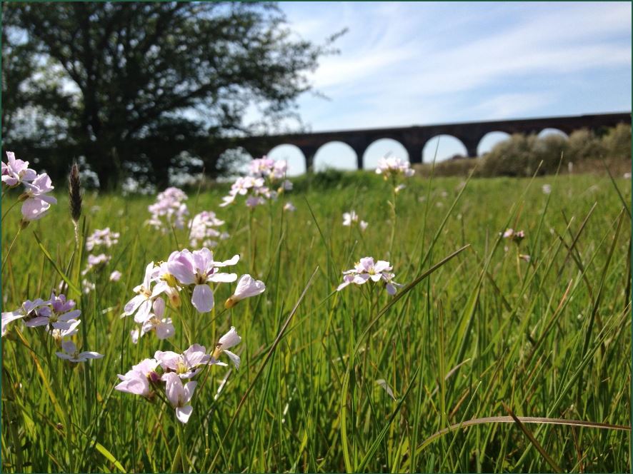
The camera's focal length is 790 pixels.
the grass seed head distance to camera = 40cm
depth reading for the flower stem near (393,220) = 64cm
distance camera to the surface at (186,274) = 38cm
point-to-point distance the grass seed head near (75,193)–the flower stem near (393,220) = 30cm
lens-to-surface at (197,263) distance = 38cm
